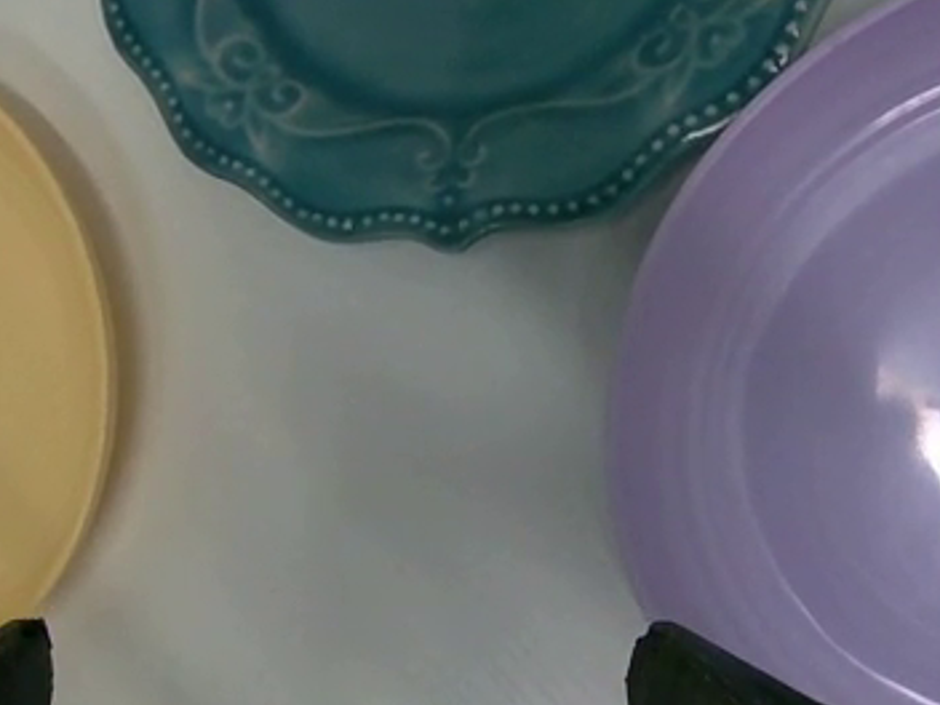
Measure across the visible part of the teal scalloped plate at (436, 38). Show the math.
Actual span ≈ 17.3 cm
Opposite edges: (116, 42), (805, 42)
Span in pixels = 805 − 116 = 689 px
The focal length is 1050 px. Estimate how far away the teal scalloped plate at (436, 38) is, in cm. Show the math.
Distance from the camera = focal length × actual span / span in pixels = 1050 × 17.3 / 689 = 26.4 cm
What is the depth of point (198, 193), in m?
0.302
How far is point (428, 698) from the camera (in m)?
0.295
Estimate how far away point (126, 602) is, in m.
0.329
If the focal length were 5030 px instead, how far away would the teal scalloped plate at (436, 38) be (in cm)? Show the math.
Distance from the camera = focal length × actual span / span in pixels = 5030 × 17.3 / 689 = 126.3 cm
